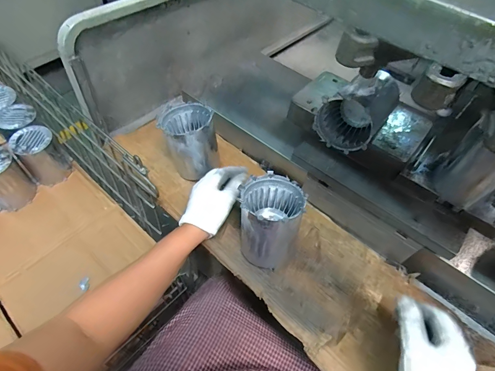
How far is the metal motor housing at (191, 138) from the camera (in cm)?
56.5
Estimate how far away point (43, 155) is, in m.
0.68
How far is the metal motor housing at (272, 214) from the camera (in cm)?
46.5
